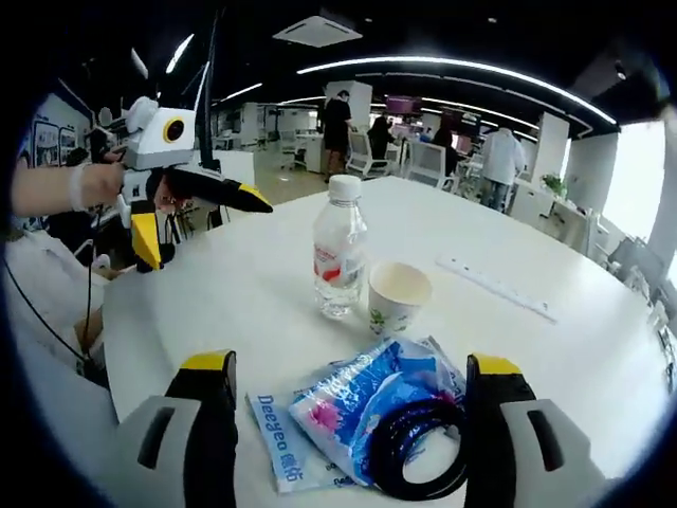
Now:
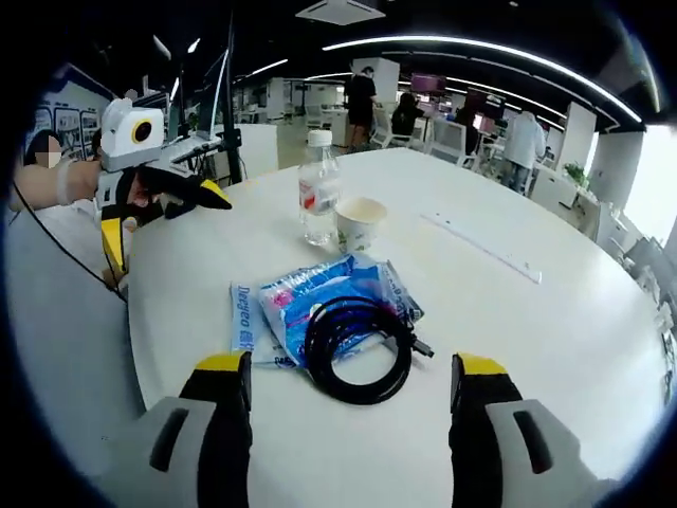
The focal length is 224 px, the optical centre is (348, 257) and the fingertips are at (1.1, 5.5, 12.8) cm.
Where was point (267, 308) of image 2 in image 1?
[310, 429]
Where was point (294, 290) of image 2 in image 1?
[338, 398]
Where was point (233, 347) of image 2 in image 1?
[278, 479]
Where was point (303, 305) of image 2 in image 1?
[358, 420]
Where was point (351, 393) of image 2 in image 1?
[418, 492]
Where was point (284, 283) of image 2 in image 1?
[320, 389]
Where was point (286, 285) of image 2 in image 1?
[324, 392]
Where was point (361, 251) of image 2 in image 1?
[402, 331]
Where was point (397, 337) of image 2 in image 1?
[458, 425]
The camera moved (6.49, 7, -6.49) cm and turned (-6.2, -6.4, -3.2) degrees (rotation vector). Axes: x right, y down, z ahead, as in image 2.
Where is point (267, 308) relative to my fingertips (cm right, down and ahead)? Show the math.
Match in image 1: (310, 429)
Lens distortion: too large to triangulate
Estimated depth: about 22.7 cm
Right of the camera: about -8.8 cm
Down from the camera: about 5.6 cm
Offset = (right, down, depth) - fingertips = (-8.8, 5.6, 22.7) - (1.1, 5.5, 12.8) = (-9.9, 0.1, 9.9) cm
Between the fingers? no
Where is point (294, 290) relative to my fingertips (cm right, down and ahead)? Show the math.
Match in image 1: (338, 398)
Lens distortion: too large to triangulate
Estimated depth: about 25.2 cm
Right of the camera: about -6.2 cm
Down from the camera: about 3.8 cm
Offset = (right, down, depth) - fingertips = (-6.2, 3.8, 25.2) - (1.1, 5.5, 12.8) = (-7.3, -1.7, 12.4) cm
Between the fingers? no
